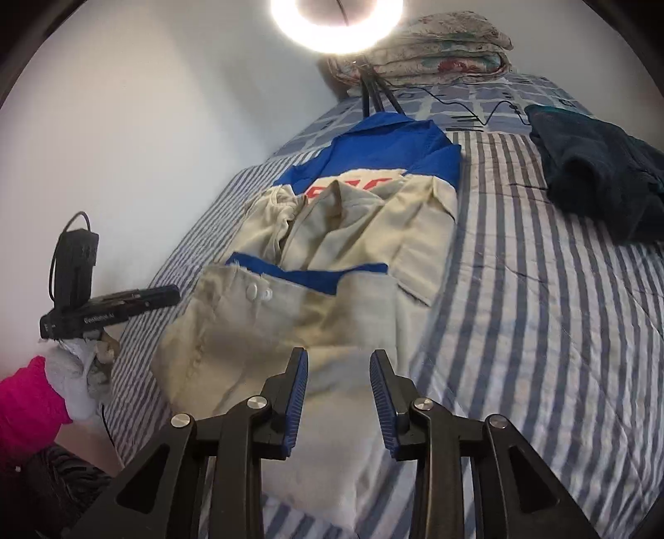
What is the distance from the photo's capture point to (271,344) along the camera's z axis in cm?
20.4

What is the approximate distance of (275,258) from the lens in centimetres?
28.5

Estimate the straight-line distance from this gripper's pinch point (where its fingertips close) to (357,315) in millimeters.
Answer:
50

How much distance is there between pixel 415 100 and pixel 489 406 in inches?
32.49

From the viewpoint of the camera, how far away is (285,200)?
33.2 centimetres

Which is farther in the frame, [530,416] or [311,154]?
[311,154]

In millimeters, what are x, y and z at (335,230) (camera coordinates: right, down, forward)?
(1, -58, 265)

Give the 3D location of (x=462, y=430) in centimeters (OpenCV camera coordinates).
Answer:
(3.9, 4.5, 6.2)

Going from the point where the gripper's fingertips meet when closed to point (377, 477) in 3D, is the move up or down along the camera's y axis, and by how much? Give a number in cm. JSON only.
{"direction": "down", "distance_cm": 9.4}

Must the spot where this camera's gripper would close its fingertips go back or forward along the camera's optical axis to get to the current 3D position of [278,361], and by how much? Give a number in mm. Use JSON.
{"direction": "forward", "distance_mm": 68}

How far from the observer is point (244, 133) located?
1.998 feet

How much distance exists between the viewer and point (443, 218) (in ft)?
0.76

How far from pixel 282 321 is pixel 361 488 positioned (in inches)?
5.72

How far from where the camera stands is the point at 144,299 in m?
0.22

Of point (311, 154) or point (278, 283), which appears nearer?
point (278, 283)

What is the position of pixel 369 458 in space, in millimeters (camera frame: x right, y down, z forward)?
(24, 116, 140)

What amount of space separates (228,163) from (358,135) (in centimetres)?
36.5

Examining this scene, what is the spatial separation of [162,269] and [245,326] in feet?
1.32

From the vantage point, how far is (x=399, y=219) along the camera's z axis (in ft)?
0.80

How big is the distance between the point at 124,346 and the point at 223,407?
0.38 metres

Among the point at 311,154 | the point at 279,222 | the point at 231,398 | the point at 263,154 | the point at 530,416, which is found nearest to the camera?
the point at 530,416

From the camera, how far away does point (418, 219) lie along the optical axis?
9.21 inches

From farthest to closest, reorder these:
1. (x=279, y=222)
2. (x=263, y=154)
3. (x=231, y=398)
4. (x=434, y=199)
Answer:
1. (x=263, y=154)
2. (x=279, y=222)
3. (x=434, y=199)
4. (x=231, y=398)

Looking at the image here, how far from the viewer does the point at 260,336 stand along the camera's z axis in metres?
0.21

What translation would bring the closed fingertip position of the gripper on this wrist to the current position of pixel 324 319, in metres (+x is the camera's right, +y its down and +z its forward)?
(-0.008, -0.010, 0.068)

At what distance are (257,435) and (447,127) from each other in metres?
0.58

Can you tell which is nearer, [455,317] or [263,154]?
[455,317]
